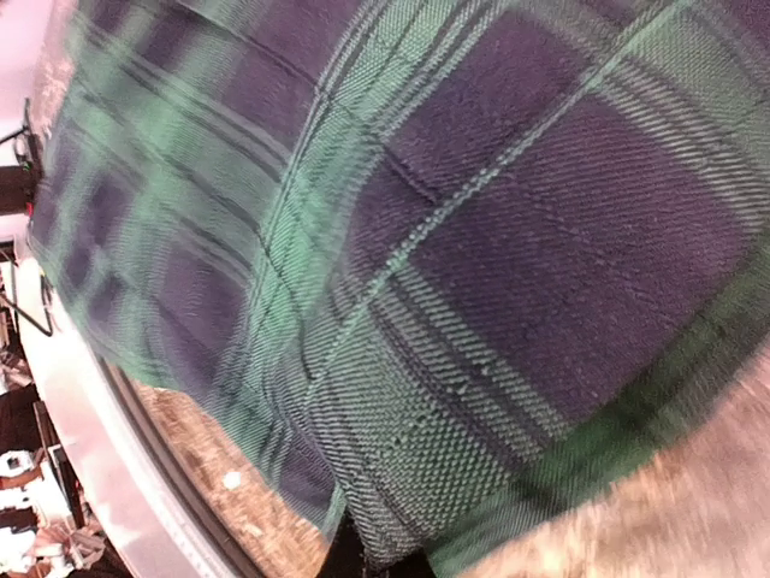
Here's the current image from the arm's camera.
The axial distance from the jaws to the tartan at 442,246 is 36 mm.
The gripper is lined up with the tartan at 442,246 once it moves 17 mm right and 53 mm up.
